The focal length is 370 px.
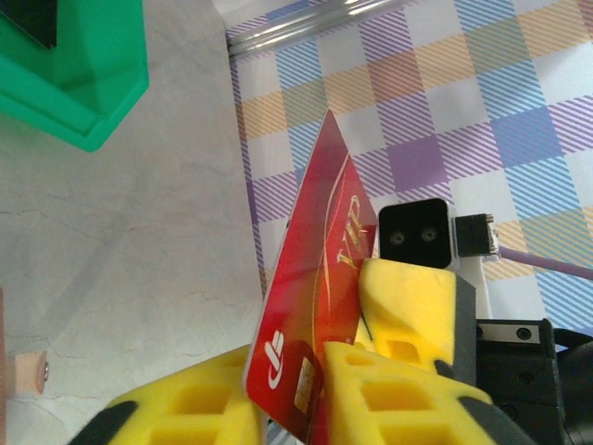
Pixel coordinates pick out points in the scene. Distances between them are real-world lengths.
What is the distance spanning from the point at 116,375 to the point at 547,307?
1.959 feet

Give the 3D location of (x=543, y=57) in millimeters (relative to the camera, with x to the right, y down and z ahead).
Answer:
(429, -282, 612)

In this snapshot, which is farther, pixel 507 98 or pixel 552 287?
pixel 507 98

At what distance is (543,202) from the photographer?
1.901 ft

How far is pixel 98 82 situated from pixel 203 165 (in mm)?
235

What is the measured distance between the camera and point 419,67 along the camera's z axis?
0.673m

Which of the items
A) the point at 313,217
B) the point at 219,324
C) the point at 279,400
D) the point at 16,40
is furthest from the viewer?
the point at 219,324

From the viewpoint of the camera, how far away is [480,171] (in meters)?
0.614

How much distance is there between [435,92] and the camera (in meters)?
0.657

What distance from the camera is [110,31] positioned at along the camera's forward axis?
10.93 inches

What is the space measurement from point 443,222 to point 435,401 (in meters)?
0.156

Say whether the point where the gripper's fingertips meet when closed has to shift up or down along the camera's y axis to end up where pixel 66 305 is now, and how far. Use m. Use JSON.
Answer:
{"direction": "down", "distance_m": 0.022}

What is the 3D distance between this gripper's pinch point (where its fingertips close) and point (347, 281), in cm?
3.1

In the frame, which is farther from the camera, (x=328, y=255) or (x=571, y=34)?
(x=571, y=34)

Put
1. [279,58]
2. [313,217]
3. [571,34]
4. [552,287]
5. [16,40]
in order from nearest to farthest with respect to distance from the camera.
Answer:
[313,217]
[16,40]
[552,287]
[571,34]
[279,58]

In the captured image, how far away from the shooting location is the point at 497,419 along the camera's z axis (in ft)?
0.187

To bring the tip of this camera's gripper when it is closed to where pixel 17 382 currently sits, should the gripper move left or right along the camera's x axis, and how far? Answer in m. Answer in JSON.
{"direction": "left", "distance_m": 0.161}

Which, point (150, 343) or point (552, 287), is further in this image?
point (552, 287)

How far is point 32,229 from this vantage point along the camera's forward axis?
24.2 cm

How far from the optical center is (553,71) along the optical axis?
604mm

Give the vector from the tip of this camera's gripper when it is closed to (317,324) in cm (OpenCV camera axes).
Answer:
(0.6, -1.0, -0.2)

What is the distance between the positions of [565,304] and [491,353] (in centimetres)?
51.0

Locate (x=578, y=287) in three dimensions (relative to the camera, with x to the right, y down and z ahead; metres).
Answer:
(0.437, 0.098, 0.547)

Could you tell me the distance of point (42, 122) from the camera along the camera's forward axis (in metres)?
0.230

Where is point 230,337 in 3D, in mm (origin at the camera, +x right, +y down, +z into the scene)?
(-79, 149, 473)

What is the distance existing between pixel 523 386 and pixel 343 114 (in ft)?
2.031

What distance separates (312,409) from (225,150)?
540 millimetres
